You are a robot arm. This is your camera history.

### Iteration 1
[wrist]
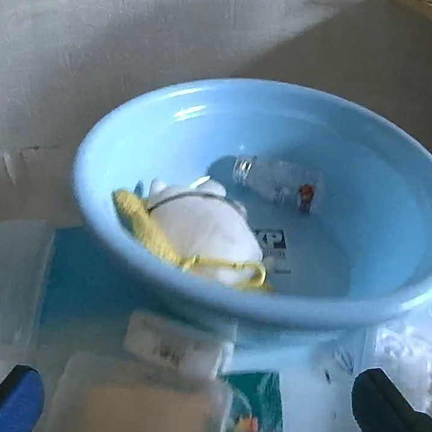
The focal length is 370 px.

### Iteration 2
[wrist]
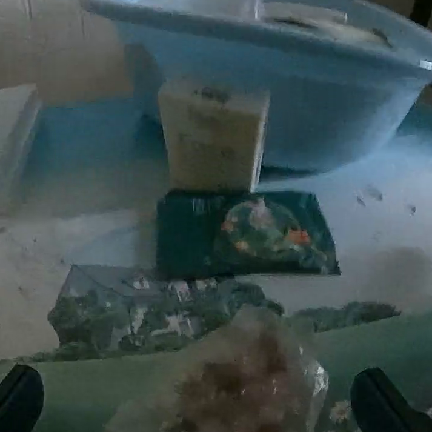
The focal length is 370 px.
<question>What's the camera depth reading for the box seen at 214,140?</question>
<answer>16 centimeters</answer>
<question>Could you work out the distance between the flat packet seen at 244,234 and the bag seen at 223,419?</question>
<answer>8 centimeters</answer>
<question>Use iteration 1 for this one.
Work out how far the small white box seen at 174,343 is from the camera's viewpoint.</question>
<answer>17 centimeters</answer>
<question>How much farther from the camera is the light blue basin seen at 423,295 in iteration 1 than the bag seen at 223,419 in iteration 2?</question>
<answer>3 centimeters</answer>
